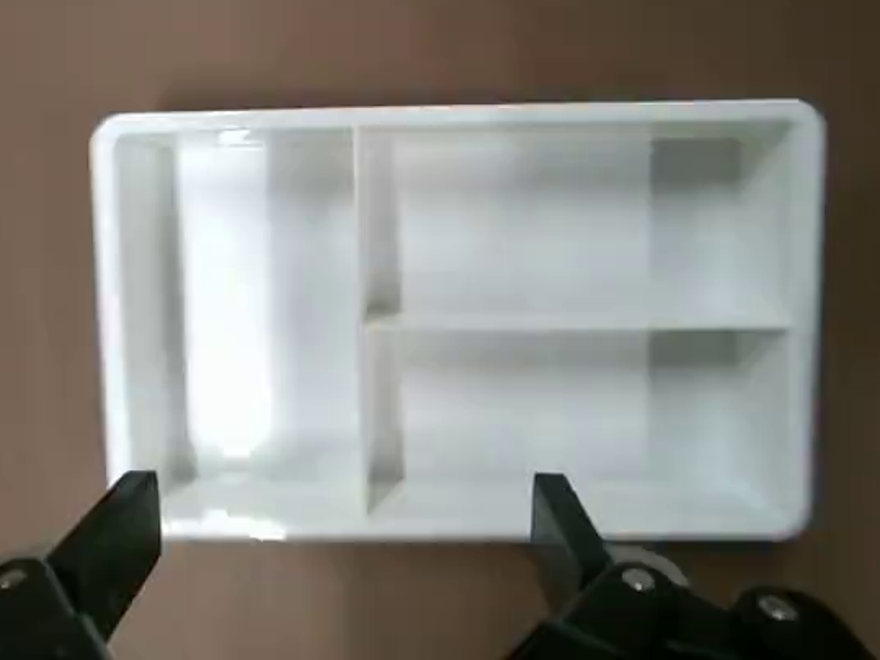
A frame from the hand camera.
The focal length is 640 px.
Question: Does the white plastic partition tray fit in 400 mm of space side to side? Yes or no?
Answer: Yes.

Question: Along its longest axis, how long is the white plastic partition tray?
Answer: Approx. 238 mm.

Question: Need depth of the white plastic partition tray from the camera.
Answer: Approx. 240 mm.

